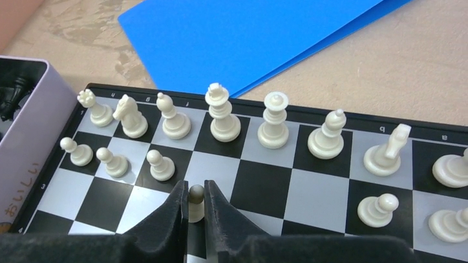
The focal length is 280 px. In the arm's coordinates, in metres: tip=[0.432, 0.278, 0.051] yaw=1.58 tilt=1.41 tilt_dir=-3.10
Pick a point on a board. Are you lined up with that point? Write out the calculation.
Board: at (297, 193)
Going straight down, the gripper lands at: (196, 186)
Error right in the image ≈ 0.054 m
Error up in the image ≈ 0.002 m
Image right, in the arm's axes = (cos(yaw), sin(yaw)) = (cos(1.58), sin(1.58)) = (-0.009, 1.000)
Image up, in the arm's axes = (-sin(yaw), cos(yaw)) = (-1.000, -0.009)
Move = error right × image right + error up × image up = 0.054 × (-0.009, 1.000) + 0.002 × (-1.000, -0.009) = (-0.002, 0.054) m
Goal = tip + move = (0.432, 0.278) + (-0.002, 0.054) = (0.430, 0.332) m
Length of the move = √((-0.002)² + 0.054²) = 0.054 m
Lined up (within 0.02 m)? 0.054 ≥ 0.02, so no
